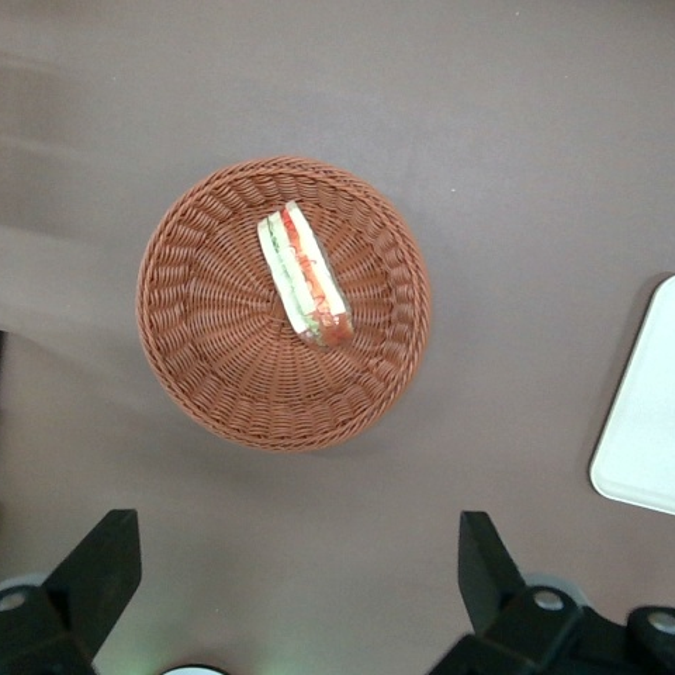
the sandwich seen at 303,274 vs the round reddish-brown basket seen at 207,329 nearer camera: sandwich
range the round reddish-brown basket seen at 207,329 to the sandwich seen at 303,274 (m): 0.157
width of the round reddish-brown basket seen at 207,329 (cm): 29.0
